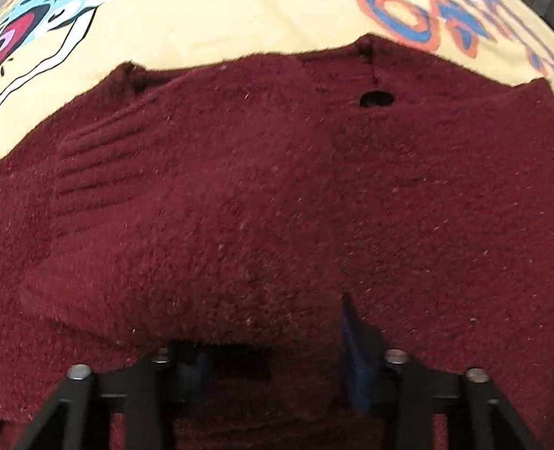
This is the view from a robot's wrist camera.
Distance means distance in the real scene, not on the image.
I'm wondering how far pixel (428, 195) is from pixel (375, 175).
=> roughly 32 millimetres
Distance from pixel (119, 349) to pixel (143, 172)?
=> That's roughly 84 millimetres.
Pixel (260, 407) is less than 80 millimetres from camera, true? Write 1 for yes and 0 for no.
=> 0
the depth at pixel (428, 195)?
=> 141 millimetres from the camera.
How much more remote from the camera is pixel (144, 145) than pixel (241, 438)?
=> That's about 24 millimetres.
